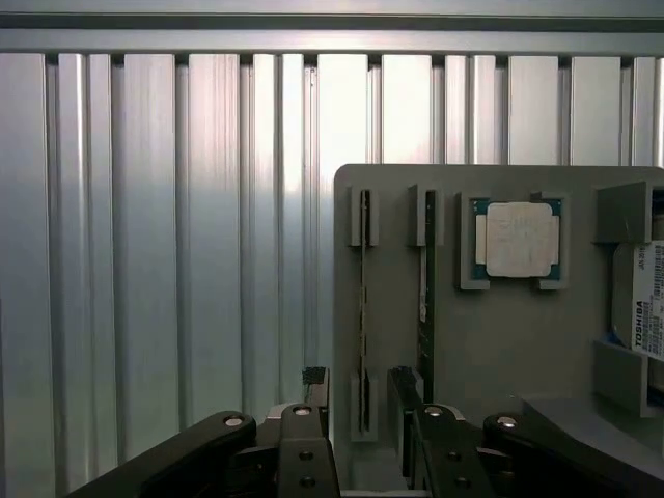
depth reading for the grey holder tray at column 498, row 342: 249 millimetres
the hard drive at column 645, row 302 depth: 217 millimetres
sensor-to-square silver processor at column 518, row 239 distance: 235 millimetres
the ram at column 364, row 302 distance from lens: 244 millimetres
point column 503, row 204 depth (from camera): 234 millimetres
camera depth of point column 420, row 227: 227 millimetres
